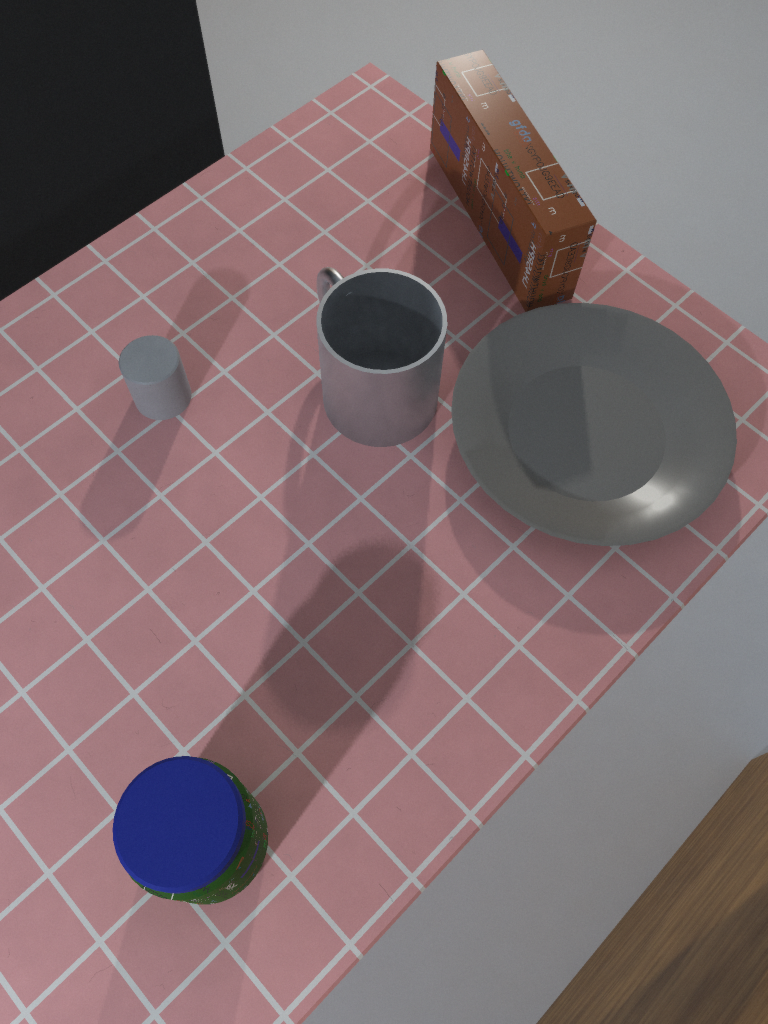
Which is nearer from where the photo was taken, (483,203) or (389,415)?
(389,415)

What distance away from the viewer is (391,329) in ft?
2.077

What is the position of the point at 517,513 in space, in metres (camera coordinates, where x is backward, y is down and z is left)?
(-0.577, 0.001, -0.088)

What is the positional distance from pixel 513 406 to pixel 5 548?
1.205 ft

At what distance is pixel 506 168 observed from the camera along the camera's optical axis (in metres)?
0.630

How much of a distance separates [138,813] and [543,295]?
0.463 meters

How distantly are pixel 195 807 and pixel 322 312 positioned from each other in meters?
0.312

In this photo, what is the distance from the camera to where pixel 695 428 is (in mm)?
622

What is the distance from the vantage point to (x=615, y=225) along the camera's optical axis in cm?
159.1

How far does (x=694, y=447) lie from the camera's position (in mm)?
615

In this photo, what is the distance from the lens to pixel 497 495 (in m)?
0.584

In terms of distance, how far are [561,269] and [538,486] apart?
168 mm

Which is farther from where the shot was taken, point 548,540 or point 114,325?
point 114,325

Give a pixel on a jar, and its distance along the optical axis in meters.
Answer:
[190, 831], 0.418 meters

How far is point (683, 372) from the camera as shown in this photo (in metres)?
0.637

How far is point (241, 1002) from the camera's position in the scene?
0.473 m

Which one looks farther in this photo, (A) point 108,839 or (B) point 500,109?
(B) point 500,109

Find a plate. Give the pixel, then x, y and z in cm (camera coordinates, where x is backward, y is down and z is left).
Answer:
(594, 424), at (-63.2, -6.3, -15.2)

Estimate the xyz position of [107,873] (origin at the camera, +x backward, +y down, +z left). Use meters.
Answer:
(-0.500, 0.207, 0.159)
